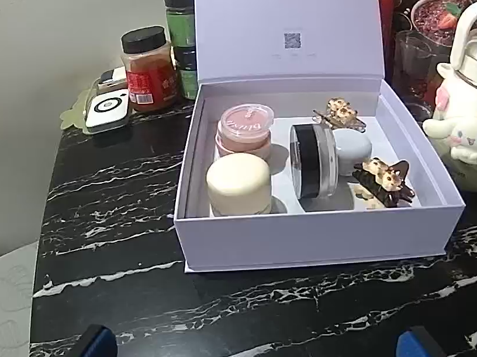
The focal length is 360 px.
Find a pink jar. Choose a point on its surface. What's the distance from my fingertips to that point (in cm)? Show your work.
Where the fingertips would meet: pixel (257, 316), depth ≈ 13.1 cm
Pink jar: pixel (245, 124), depth ≈ 33.9 cm
Forward = object depth − fingertip depth = 33.9 − 13.1 = 20.8 cm
Right of the fingertips ≈ -1.2 cm
Down from the fingertips ≈ -13.0 cm
Straight-line distance = √(forward² + right² + down²) = √(20.8² + (-1.2)² + (-13.0)²) = 24.6 cm
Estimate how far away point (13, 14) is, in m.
0.401
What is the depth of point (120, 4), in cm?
46.0
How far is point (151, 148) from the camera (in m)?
0.411
